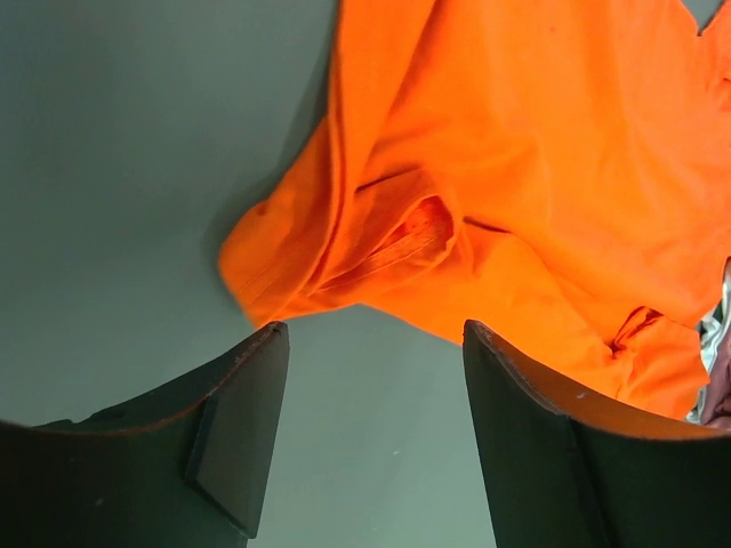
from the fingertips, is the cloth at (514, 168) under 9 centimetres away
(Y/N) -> N.
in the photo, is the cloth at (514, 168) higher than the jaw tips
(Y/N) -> Y.
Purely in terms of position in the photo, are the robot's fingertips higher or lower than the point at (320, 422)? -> Higher.
